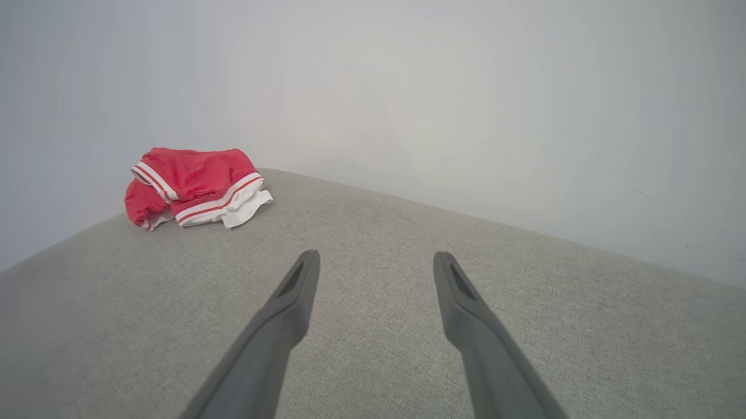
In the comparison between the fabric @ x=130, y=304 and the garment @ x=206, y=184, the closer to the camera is the fabric.
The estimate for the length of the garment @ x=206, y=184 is 18.2 centimetres.
